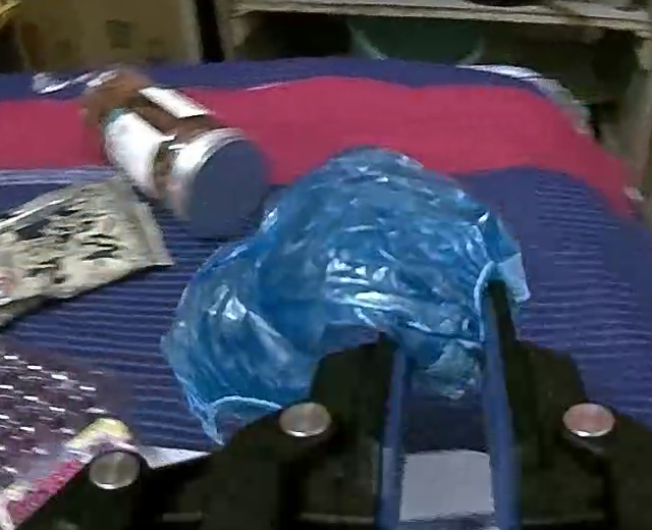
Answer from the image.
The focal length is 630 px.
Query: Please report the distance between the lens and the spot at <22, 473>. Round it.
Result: 23 centimeters.
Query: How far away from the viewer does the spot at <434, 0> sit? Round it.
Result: 95 centimeters.
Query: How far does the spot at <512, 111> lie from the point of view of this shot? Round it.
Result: 39 centimeters.
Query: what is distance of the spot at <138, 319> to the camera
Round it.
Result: 30 centimeters.
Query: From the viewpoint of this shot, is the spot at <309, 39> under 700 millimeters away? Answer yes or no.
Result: No.
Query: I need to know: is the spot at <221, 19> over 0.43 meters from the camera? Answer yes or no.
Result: Yes.
